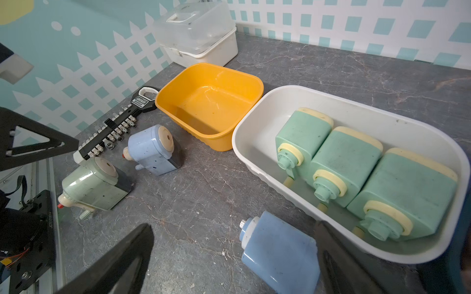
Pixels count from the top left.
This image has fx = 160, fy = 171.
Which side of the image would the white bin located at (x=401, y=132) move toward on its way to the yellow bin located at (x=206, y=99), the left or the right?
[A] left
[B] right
[A]
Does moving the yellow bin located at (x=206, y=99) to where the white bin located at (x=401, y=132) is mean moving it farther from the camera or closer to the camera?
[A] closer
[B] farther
[A]
